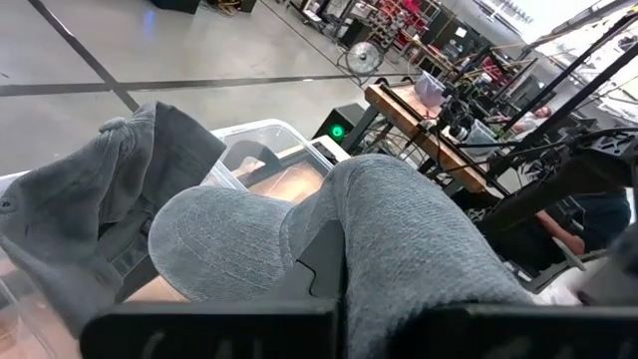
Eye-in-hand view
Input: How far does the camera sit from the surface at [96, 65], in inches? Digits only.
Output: 75.6
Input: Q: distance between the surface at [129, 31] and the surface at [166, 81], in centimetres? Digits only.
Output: 58.3
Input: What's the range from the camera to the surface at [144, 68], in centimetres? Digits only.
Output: 217.7
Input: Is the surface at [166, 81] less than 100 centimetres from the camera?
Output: No
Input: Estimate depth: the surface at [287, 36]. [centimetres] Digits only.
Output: 463.5
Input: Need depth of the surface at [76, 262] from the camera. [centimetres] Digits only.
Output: 19.4
